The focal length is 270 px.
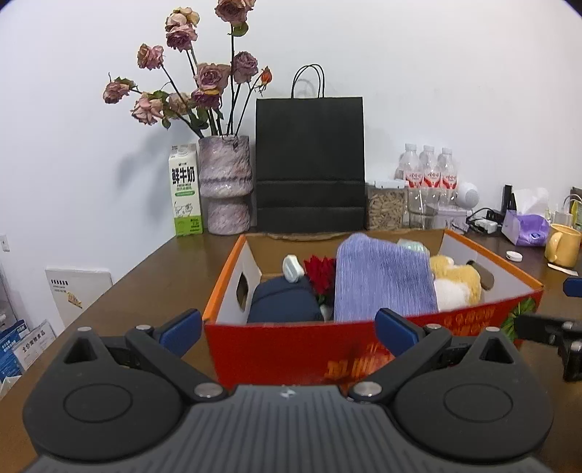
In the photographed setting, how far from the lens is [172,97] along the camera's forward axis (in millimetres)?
547

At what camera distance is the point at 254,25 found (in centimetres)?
57.2

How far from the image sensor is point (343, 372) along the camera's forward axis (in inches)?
7.47

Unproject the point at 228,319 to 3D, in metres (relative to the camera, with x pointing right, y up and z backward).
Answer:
(-0.050, -0.062, -0.215)

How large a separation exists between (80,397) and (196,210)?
25.34 inches

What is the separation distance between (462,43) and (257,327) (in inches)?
38.30

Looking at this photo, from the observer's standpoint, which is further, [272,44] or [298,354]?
[272,44]

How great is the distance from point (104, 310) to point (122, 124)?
63.3cm

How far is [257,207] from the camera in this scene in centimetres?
62.3

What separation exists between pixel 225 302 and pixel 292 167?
441 mm

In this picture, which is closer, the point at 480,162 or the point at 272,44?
the point at 272,44

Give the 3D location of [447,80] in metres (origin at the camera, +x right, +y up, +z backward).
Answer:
(0.472, 0.486, -0.598)

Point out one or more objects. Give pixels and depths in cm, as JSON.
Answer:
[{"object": "purple cloth", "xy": [382, 280], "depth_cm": 23.8}]

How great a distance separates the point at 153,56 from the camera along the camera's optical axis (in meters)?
0.433

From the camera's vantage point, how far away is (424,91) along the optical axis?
617 mm

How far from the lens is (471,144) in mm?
654

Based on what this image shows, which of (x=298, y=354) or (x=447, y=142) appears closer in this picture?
(x=298, y=354)

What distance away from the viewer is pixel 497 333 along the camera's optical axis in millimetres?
76
